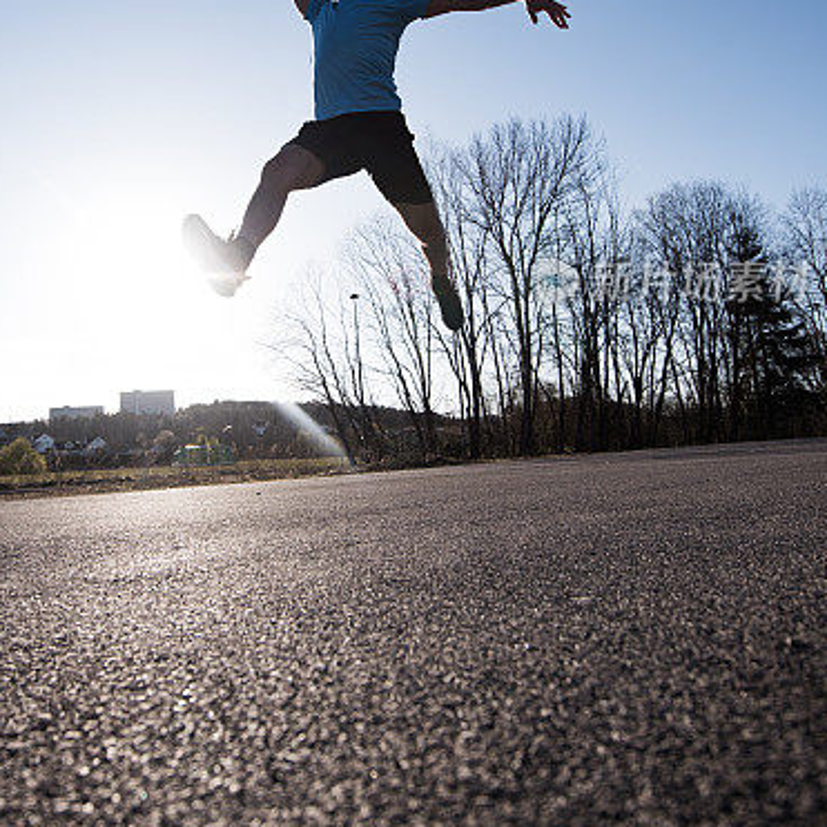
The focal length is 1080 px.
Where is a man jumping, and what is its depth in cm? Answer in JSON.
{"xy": [357, 112], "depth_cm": 423.0}
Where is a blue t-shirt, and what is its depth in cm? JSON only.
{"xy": [360, 50], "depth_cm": 428.8}
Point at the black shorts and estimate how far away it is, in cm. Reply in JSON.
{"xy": [368, 152], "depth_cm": 421.4}
